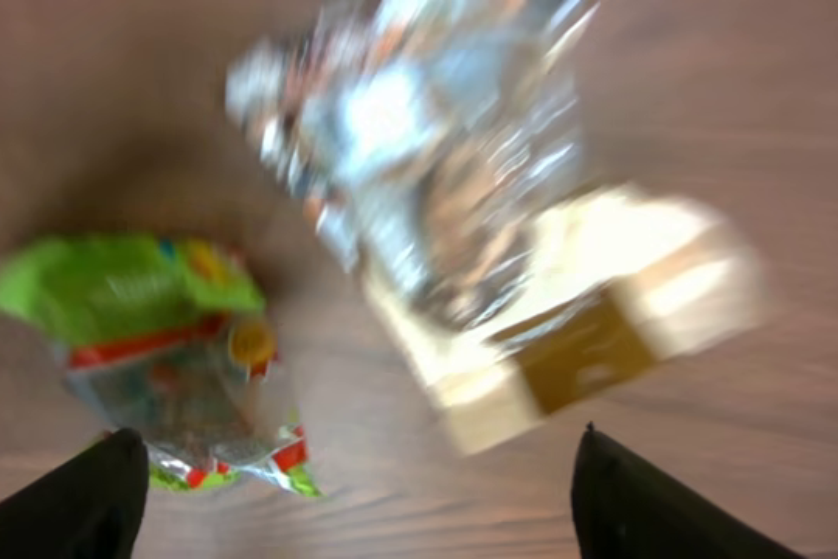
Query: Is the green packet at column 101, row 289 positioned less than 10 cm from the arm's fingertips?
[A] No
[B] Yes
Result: [A] No
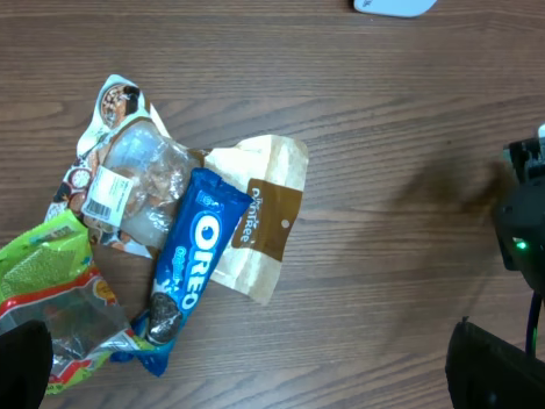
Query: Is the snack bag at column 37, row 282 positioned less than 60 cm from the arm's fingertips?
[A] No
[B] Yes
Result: [B] Yes
